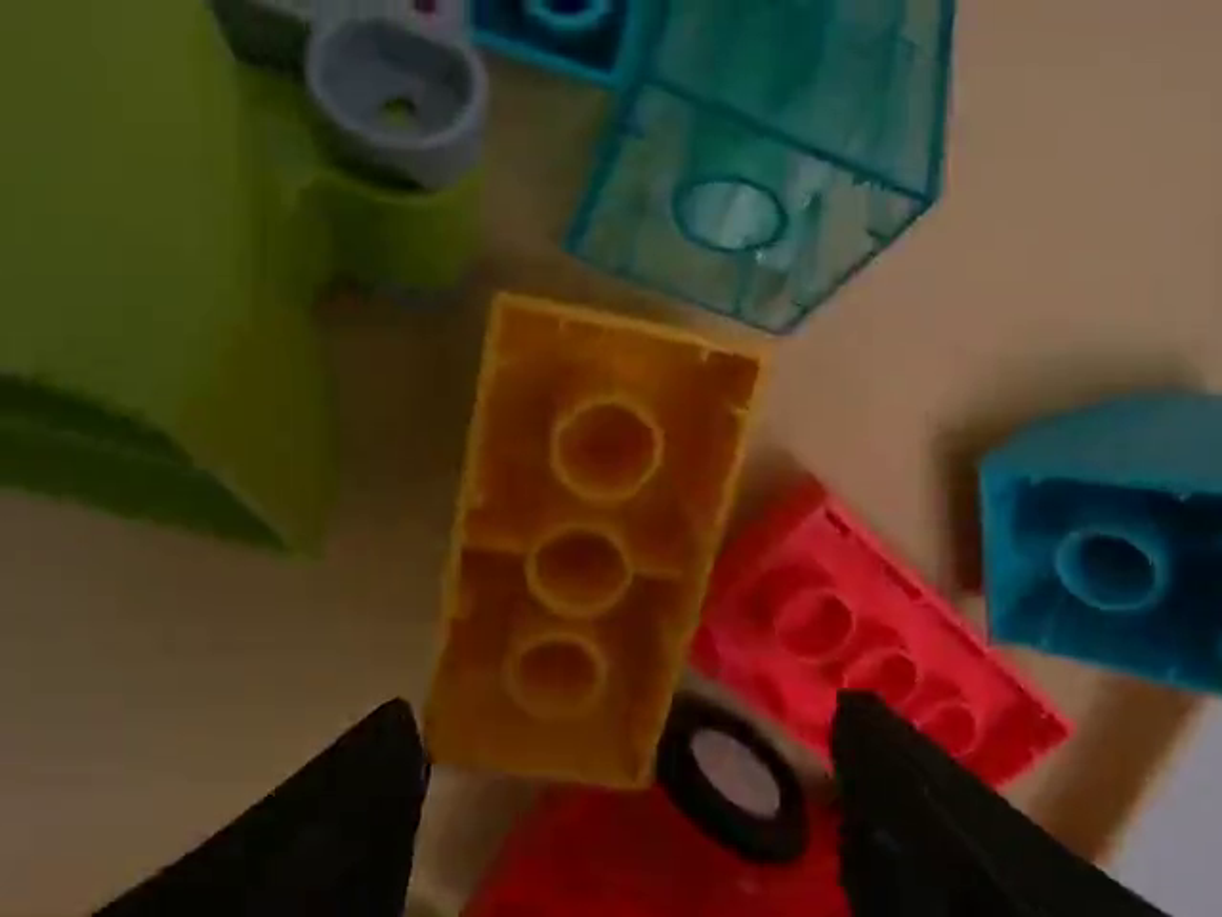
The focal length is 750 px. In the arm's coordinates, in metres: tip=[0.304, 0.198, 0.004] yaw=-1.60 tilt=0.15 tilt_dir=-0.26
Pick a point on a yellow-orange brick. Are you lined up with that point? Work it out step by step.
Yellow-orange brick: at (583, 554)
Going straight down, the gripper lands at: (629, 709)
Offset right in the image: about -0.006 m
Offset up in the image: about 0.022 m
Image right, in the arm's axes = (cos(yaw), sin(yaw)) = (cos(-1.60), sin(-1.60)) = (-0.029, -1.000)
Image up, in the arm's axes = (-sin(yaw), cos(yaw)) = (1.000, -0.029)
Move = offset right * image right + offset up * image up = -0.006 * (-0.029, -1.000) + 0.022 * (1.000, -0.029) = (0.022, 0.005) m
New position = tip + move = (0.304, 0.198) + (0.022, 0.005) = (0.326, 0.203) m
Distance to move = sqrt(0.022^2 + 0.005^2) = 0.023 m
Lined up (within 0.02 m)? 0.023 >= 0.02, so no
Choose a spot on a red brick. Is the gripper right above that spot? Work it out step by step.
Red brick: at (860, 652)
Going straight down, the gripper lands at: (629, 709)
Offset right in the image: about 0.035 m
Offset up in the image: about -0.001 m
Image right, in the arm's axes = (cos(yaw), sin(yaw)) = (cos(-1.60), sin(-1.60)) = (-0.029, -1.000)
Image up, in the arm's axes = (-sin(yaw), cos(yaw)) = (1.000, -0.029)
Move = offset right * image right + offset up * image up = 0.035 * (-0.029, -1.000) + (-0.001) * (1.000, -0.029) = (-0.002, -0.035) m
New position = tip + move = (0.304, 0.198) + (-0.002, -0.035) = (0.302, 0.163) m
Distance to move = sqrt((-0.002)^2 + (-0.035)^2) = 0.035 m
Lined up (within 0.02 m)? 0.035 >= 0.02, so no
